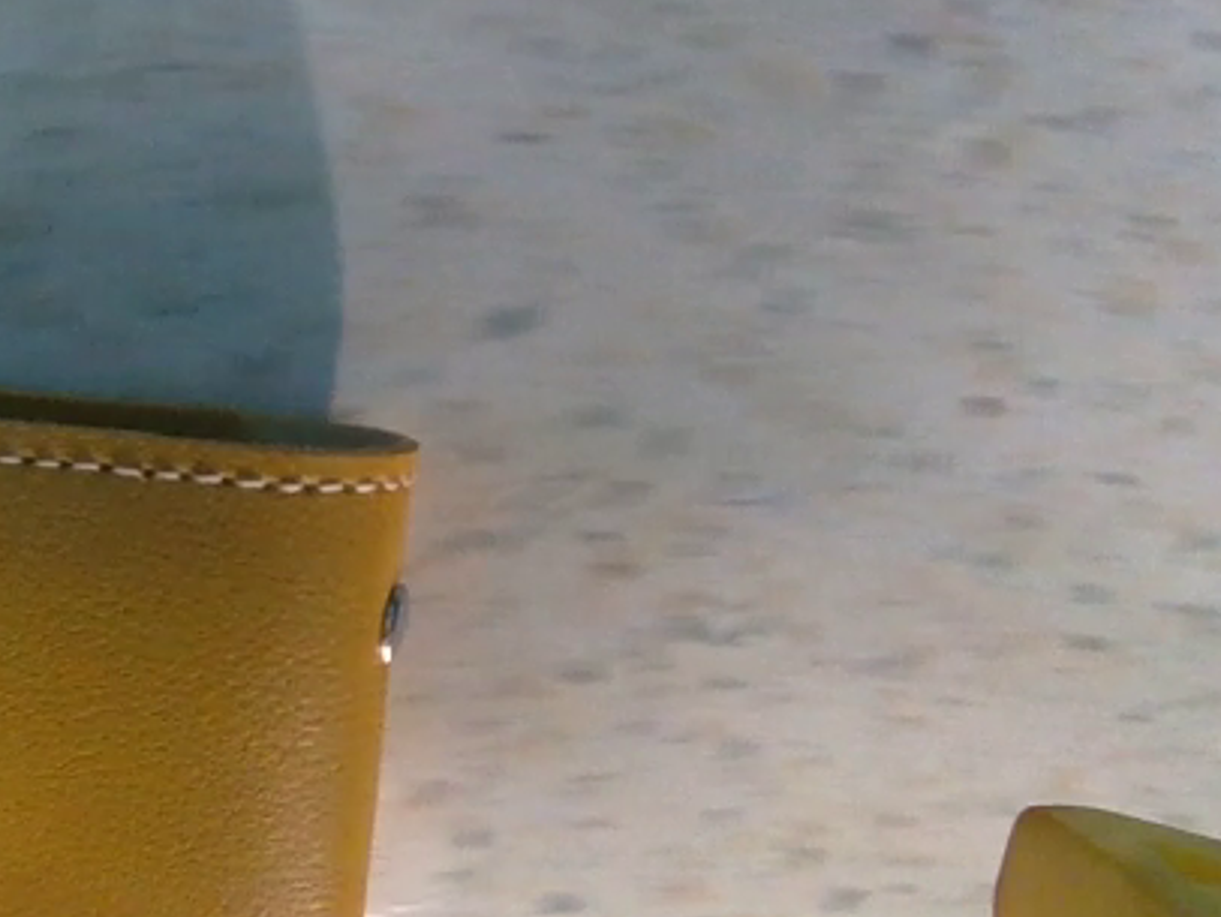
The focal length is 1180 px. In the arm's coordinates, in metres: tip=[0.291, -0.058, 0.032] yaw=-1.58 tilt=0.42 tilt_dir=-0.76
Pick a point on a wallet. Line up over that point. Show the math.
Wallet: pixel (49, 711)
Spot straight below the gripper: (390, 752)
Error right in the picture ≈ -0.031 m
Error up in the picture ≈ 0.013 m
Picture right, in the arm's axes = (cos(yaw), sin(yaw)) = (cos(-1.58), sin(-1.58)) = (-0.009, -1.000)
Picture up, in the arm's axes = (-sin(yaw), cos(yaw)) = (1.000, -0.009)
Move = error right · picture right + error up · picture up = -0.031 · (-0.009, -1.000) + 0.013 · (1.000, -0.009) = (0.013, 0.031) m
New position = tip + move = (0.291, -0.058) + (0.013, 0.031) = (0.304, -0.027) m
Length of the move = √(0.013² + 0.031²) = 0.034 m
Lined up before moving (within 0.02 m)? 0.034 ≥ 0.02, so no
